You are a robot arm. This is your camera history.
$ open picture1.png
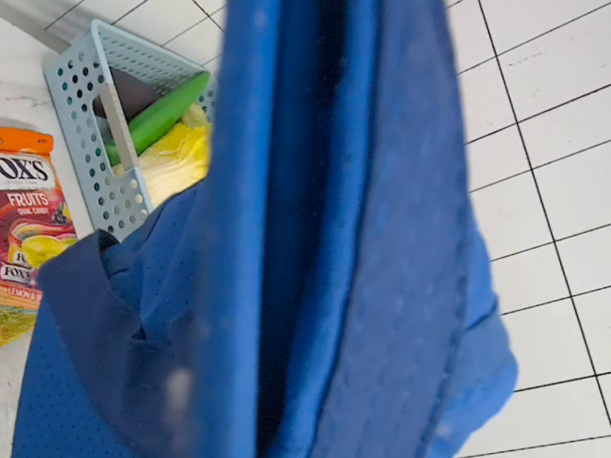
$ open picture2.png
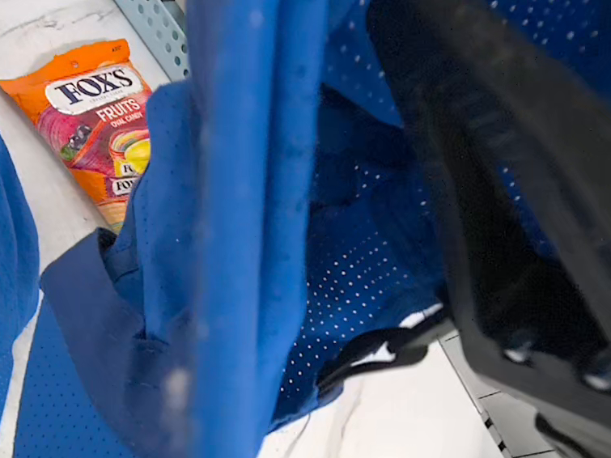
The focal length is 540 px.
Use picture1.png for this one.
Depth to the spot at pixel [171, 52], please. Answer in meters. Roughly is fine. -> The depth is 0.75 m.
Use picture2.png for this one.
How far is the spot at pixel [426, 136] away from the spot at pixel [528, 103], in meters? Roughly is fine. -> Around 0.02 m.
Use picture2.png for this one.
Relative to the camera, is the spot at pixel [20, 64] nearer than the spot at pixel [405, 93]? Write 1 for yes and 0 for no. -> 0
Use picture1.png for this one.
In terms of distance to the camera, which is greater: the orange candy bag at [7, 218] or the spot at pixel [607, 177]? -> It's the spot at pixel [607, 177].
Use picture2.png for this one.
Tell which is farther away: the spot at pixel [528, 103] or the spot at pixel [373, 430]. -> The spot at pixel [373, 430] is the more distant one.
